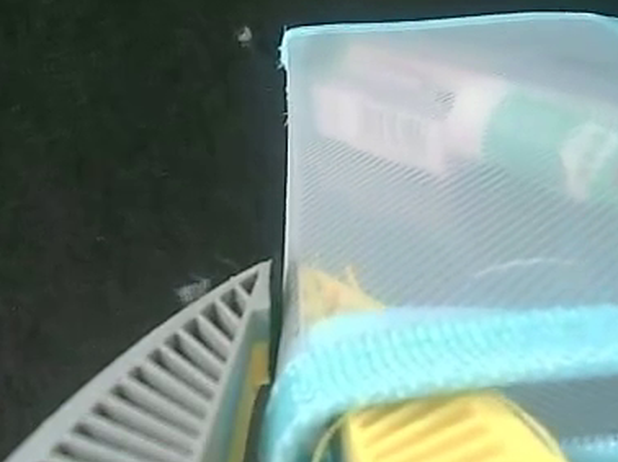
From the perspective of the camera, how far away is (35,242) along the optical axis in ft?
1.00

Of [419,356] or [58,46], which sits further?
[58,46]

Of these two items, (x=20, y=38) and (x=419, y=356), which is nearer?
(x=419, y=356)

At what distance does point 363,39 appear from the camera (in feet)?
0.90

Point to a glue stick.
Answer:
(556, 151)

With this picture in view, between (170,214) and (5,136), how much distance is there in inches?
2.92

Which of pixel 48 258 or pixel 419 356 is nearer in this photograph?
pixel 419 356

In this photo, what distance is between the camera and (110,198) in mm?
302

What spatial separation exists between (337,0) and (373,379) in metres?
0.22

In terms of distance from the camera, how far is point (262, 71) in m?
0.29

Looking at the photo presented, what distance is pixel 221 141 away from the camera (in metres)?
0.30

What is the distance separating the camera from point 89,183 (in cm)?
30.3

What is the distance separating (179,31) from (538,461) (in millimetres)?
251

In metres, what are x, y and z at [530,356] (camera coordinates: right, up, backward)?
(0.029, -0.016, -0.097)

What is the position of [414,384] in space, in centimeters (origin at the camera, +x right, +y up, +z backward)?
(1.3, -2.0, -9.6)

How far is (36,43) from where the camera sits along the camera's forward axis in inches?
11.96

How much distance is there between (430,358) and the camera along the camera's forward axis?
9.8 cm

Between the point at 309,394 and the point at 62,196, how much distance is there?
232mm
